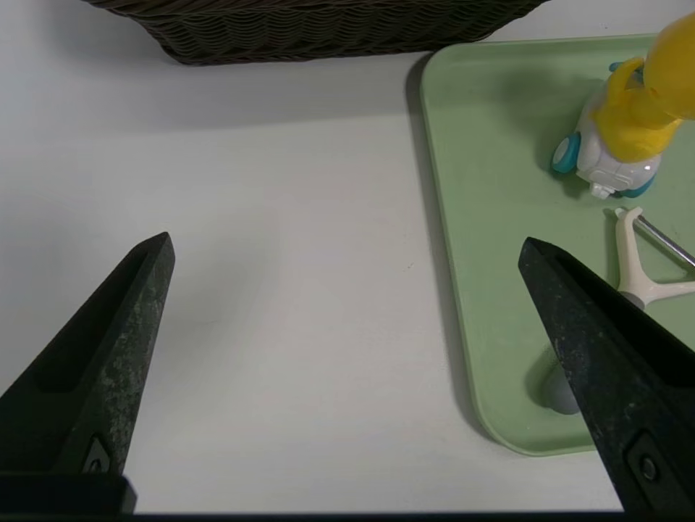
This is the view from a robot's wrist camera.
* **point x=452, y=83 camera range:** 13 inches.
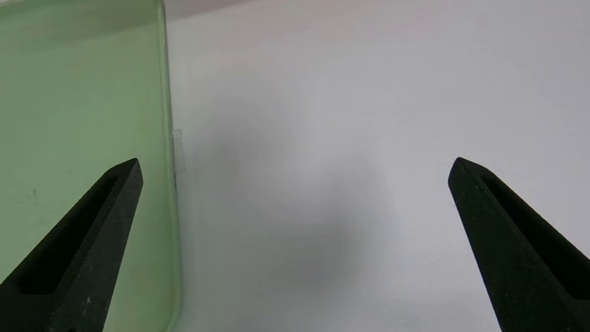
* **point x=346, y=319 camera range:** 9 inches.
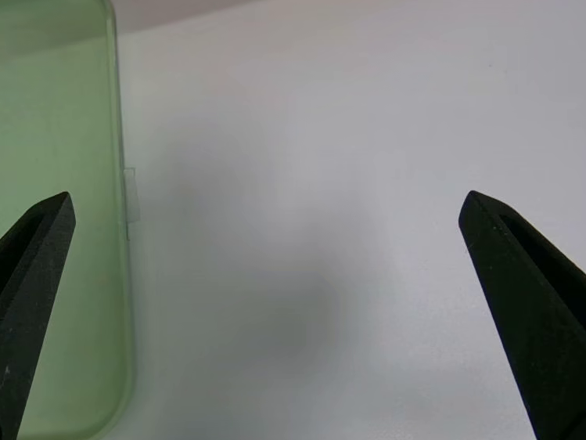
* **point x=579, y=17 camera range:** 11 inches.
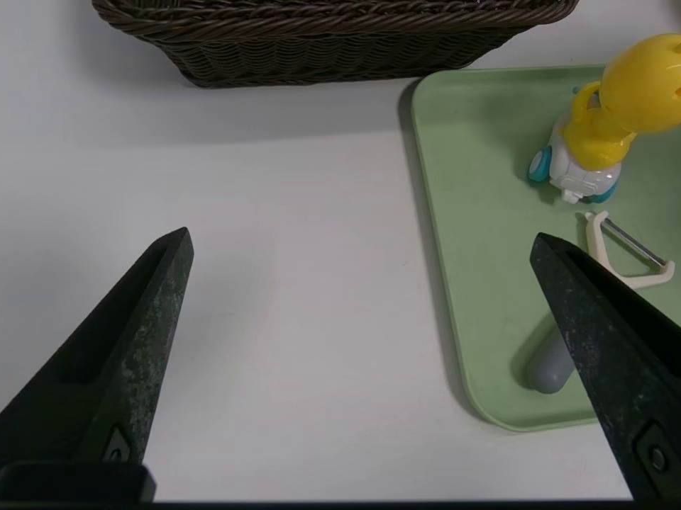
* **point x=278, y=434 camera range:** 11 inches.
